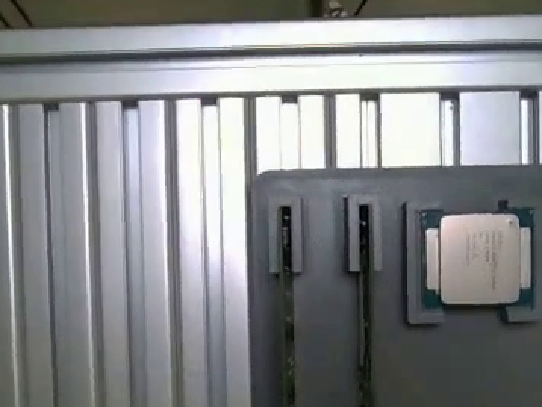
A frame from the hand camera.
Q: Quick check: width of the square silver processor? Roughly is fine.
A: Approx. 4 centimeters.
